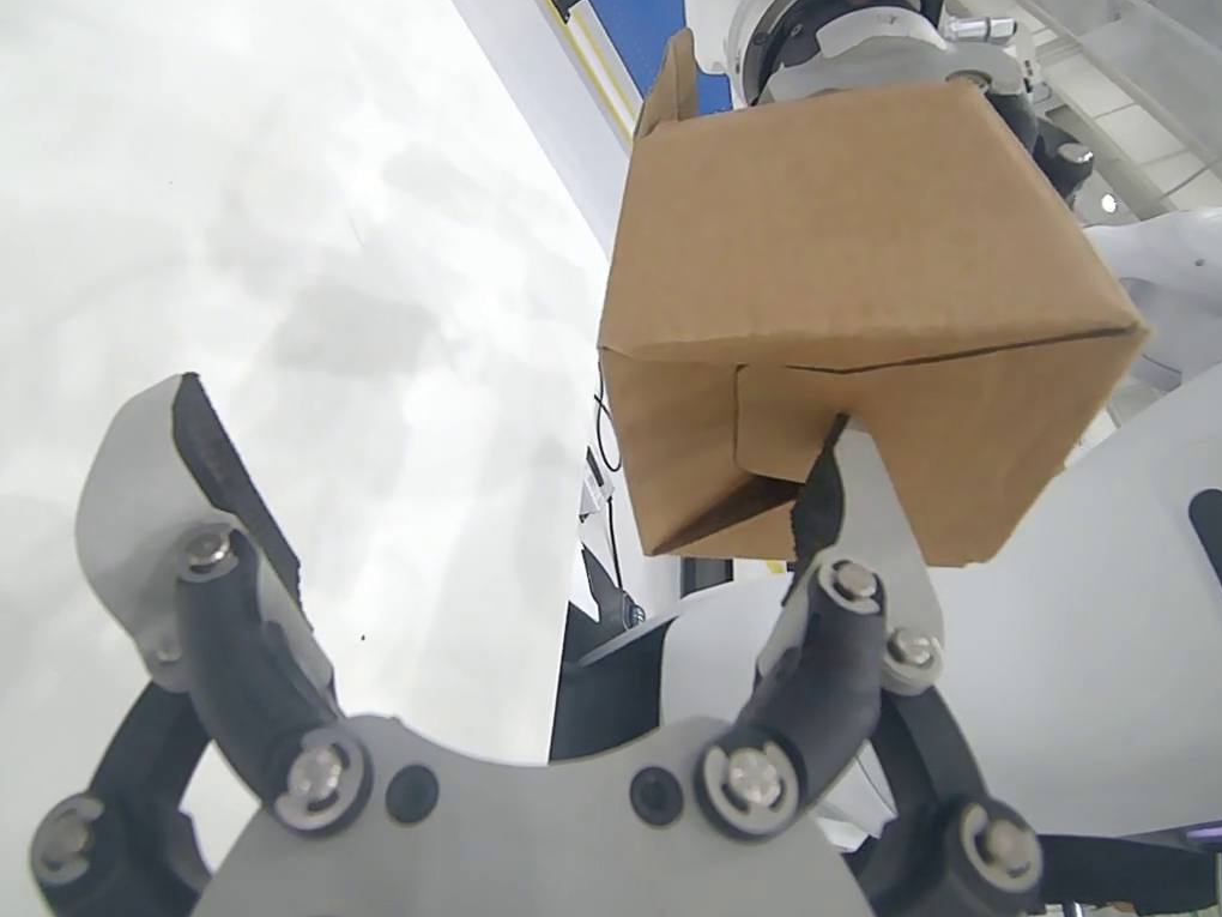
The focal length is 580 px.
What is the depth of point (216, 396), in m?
0.26
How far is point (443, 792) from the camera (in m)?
0.06
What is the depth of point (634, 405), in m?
0.11
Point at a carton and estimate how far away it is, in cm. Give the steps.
Pixel: (851, 251)
Edge pixels: (601, 363), (1130, 303)
Apparent size = sqrt((1130 - 601)^2 + (363 - 303)^2) = 532 px
True size: about 8.2 cm
Distance from the camera = focal length * true size / apparent size = 580 * 8.2 / 532 = 8.9 cm
